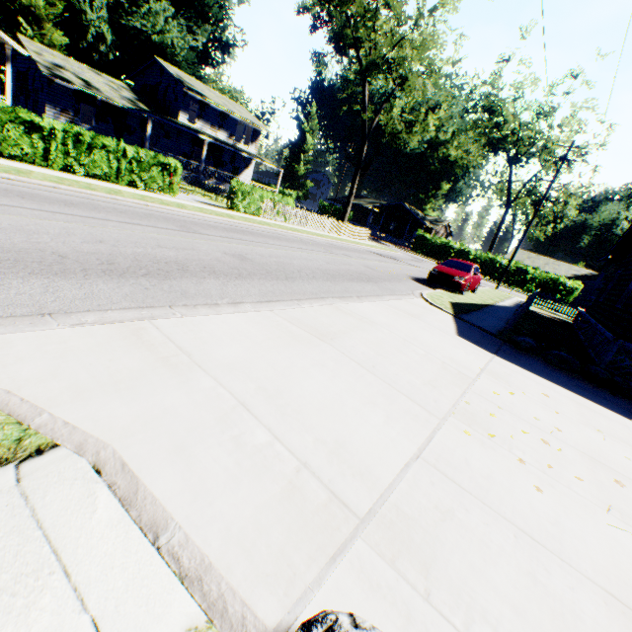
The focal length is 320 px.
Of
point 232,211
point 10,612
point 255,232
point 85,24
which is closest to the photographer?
point 10,612

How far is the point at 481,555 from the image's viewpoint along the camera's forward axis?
2357 millimetres

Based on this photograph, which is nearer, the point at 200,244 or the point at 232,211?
the point at 200,244

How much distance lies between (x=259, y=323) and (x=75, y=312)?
7.53 ft

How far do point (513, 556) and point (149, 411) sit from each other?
307cm

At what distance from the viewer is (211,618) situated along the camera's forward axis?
149 cm

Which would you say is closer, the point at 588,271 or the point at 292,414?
the point at 292,414

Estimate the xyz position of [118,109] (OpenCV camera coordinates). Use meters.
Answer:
(-16.73, -17.56, 26.83)

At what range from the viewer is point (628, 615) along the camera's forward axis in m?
2.28

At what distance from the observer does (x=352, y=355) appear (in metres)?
4.87

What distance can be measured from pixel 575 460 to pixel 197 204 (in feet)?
56.9

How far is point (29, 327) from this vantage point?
3125 mm

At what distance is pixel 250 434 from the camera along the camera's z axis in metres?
2.70

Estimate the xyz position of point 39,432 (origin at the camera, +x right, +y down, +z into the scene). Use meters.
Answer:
(-1.80, 0.76, 2.06)

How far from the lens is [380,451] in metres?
3.07

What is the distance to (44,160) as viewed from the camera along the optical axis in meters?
11.9

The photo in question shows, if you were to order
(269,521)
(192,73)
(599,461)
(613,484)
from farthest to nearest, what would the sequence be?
1. (192,73)
2. (599,461)
3. (613,484)
4. (269,521)

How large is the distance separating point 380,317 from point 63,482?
6363mm

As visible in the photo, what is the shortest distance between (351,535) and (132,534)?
4.44ft

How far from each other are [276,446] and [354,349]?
2.67 meters

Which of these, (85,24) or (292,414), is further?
(85,24)

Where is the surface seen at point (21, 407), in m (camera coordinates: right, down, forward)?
(-2.04, 0.63, 2.18)

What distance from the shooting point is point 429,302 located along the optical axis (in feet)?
37.0
